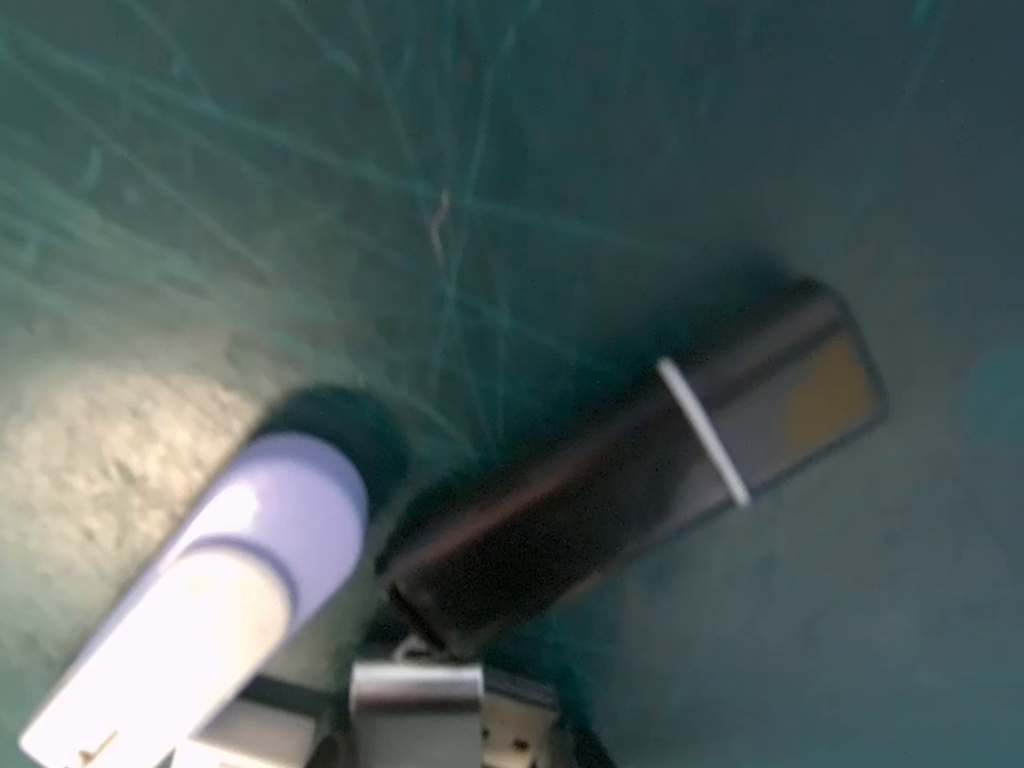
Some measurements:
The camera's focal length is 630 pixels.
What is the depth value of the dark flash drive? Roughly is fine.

Maybe 68 mm.

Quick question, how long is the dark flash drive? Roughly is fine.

Probably 57 mm.

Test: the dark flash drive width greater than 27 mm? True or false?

false

